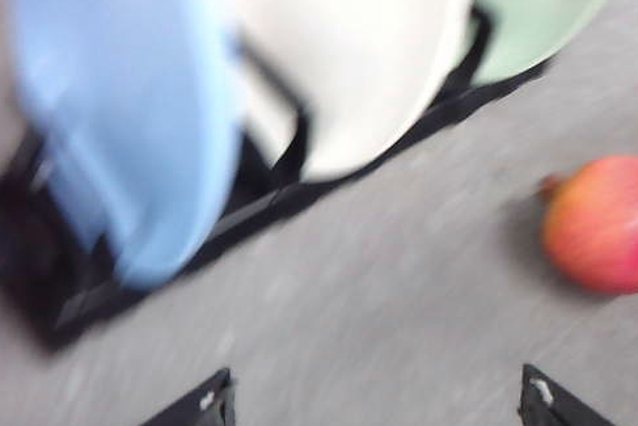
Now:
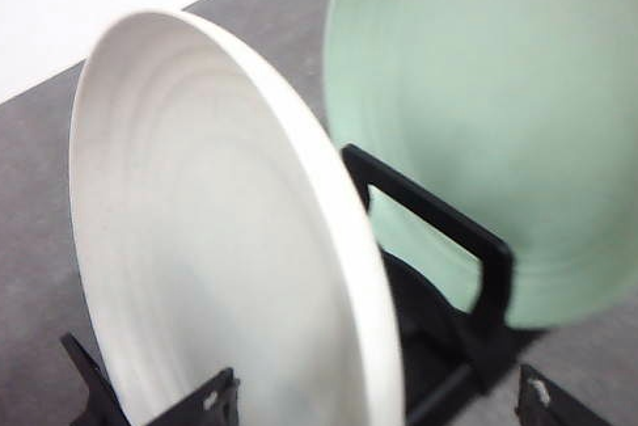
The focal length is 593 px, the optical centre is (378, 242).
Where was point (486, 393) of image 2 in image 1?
[453, 126]
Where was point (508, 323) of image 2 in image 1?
[477, 79]
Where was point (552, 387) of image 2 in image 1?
on the gripper
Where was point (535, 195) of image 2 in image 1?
[505, 4]
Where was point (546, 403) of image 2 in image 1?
on the gripper
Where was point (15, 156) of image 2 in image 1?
out of view
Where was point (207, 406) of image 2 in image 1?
on the gripper
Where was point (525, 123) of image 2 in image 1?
out of view
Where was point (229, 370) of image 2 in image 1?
on the gripper
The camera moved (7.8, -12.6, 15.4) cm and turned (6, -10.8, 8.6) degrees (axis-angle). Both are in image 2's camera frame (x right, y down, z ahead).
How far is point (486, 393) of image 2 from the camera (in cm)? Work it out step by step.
Match in image 1: (453, 126)
Lens distortion: small
Without the rotation = (453, 126) rotated by (-6, 10.8, -8.6) degrees = (554, 167)
Disparity in y = 167 - 393 = -226 px
Pixels from centre = 167 - 242 = -75 px
Depth = (focal length * move down - pixels from centre * move ahead) / disparity = (593 * (-12.6) - (-75) * 15.4) / (-226) = (-7471.8 - (-1155)) / (-226) = -6316.8 / (-226) = 28.0 cm
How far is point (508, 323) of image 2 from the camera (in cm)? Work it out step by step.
Match in image 1: (477, 79)
Lens distortion: small
Without the rotation = (477, 79) rotated by (-6, 10.8, -8.6) degrees = (571, 117)
Disparity in y = 117 - 323 = -206 px
Pixels from centre = 117 - 242 = -125 px
Depth = (focal length * move down - pixels from centre * move ahead) / disparity = (593 * (-12.6) - (-125) * 15.4) / (-206) = (-7471.8 - (-1925)) / (-206) = -5546.8 / (-206) = 26.9 cm
